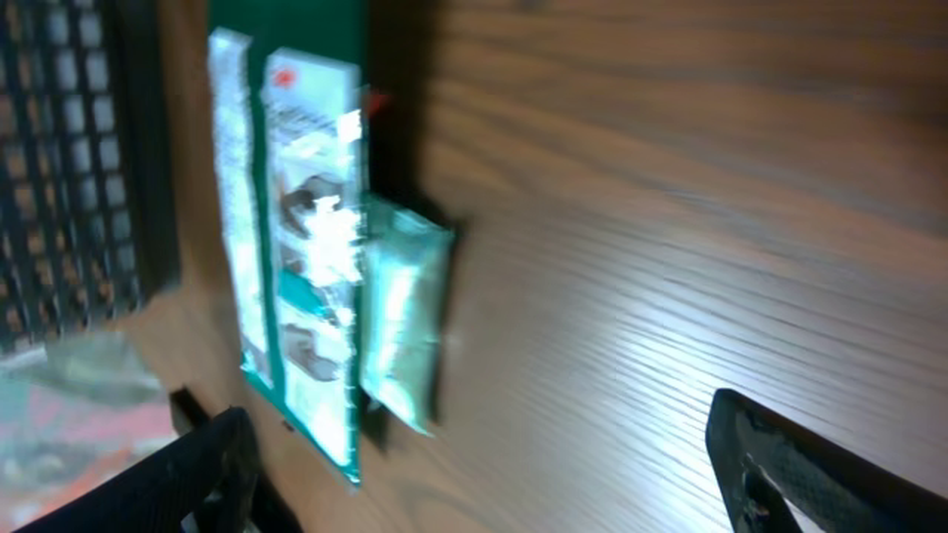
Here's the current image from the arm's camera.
Where's the package @ (409,245) relative to the claw, left or right?
Options: left | right
Answer: left
How far forward of the tool tip is the package @ (409,245), along the tool axis?
Options: 14.1 cm | 23.5 cm | 39.2 cm | 8.4 cm
Answer: 14.1 cm
